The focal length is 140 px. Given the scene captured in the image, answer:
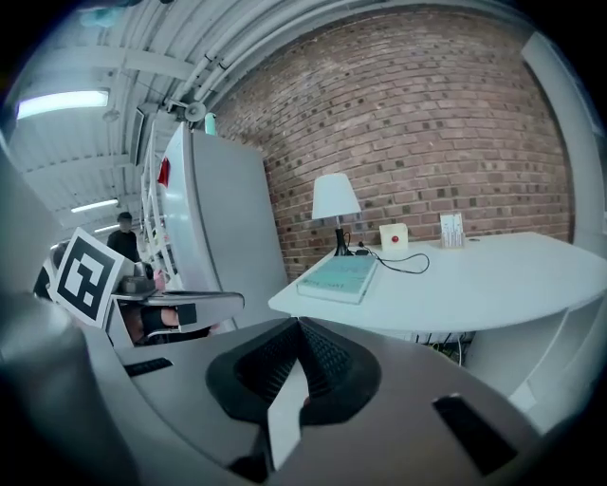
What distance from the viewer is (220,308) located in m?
0.138

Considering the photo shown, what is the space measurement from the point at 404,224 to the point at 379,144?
1.394 ft

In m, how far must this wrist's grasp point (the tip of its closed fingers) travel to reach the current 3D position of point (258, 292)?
0.724

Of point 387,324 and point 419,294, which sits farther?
point 419,294

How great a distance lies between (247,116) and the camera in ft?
3.008

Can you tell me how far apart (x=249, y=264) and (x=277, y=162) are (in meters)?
0.698

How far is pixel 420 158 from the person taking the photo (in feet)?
1.687

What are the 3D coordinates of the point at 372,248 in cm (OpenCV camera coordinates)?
(35.5, 1.5, 67.8)

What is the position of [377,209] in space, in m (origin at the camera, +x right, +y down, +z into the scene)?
(0.393, -0.187, 0.686)

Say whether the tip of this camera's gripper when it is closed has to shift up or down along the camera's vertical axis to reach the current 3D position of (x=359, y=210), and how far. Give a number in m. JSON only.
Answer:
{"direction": "up", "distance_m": 0.195}

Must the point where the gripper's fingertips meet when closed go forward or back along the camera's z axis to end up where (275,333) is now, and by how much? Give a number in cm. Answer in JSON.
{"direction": "back", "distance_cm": 3.0}

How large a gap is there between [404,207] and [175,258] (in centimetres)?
133.1

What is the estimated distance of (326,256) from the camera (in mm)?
695

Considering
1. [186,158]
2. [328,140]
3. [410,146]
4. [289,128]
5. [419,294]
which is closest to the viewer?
[419,294]

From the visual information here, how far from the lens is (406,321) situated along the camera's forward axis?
0.203 m

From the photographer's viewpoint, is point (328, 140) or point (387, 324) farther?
point (328, 140)

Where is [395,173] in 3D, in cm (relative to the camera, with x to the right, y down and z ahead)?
(46.8, -35.7, 59.4)

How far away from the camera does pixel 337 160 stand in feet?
2.358

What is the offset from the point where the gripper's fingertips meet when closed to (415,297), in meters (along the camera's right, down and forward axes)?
(0.254, 0.060, 0.145)

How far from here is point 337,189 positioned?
1.704 ft

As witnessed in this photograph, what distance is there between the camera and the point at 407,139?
1.694ft

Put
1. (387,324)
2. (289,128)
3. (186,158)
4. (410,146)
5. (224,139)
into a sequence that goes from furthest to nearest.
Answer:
(289,128)
(224,139)
(410,146)
(186,158)
(387,324)

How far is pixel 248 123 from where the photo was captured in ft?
3.040

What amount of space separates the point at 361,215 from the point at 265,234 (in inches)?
22.41

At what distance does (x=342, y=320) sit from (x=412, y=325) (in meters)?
0.126

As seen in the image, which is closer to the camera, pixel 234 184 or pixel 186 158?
pixel 186 158

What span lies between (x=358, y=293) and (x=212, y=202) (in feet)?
2.170
